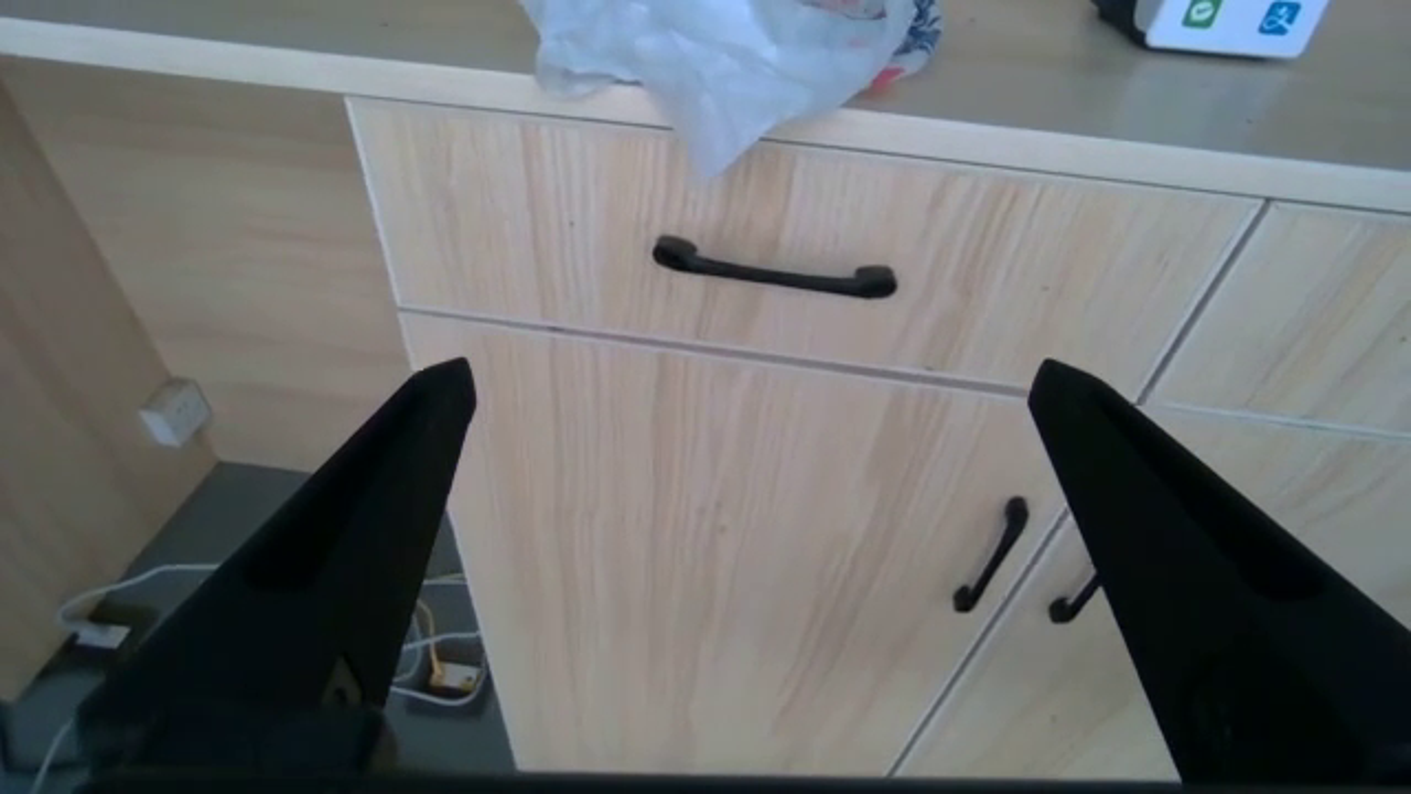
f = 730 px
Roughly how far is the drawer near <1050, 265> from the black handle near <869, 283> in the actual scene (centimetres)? Approximately 9.1 centimeters.
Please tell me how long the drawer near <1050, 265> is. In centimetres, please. Approximately 43.1 centimeters.
